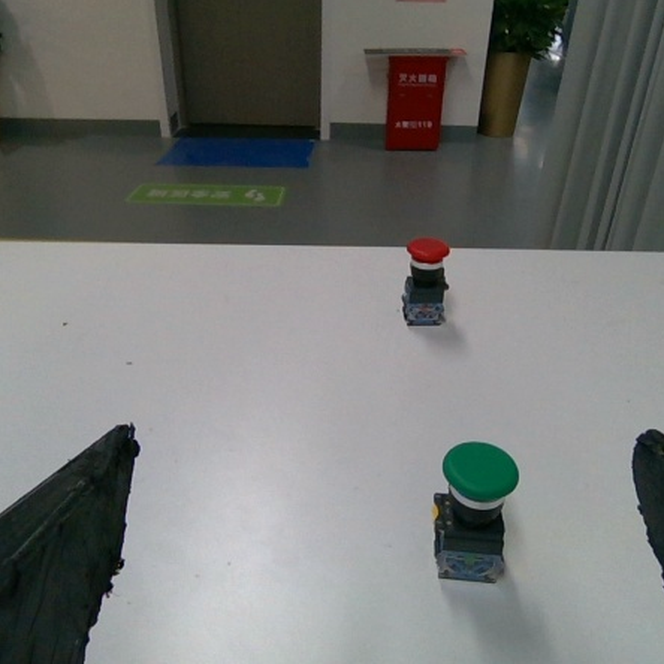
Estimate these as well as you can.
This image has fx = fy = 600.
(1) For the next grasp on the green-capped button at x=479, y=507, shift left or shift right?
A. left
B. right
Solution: B
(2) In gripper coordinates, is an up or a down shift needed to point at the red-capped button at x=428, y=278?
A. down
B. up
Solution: A
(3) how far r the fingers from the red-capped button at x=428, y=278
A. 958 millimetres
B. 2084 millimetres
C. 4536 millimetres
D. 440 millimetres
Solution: D
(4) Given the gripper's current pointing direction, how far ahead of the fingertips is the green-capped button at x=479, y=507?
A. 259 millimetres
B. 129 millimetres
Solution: B
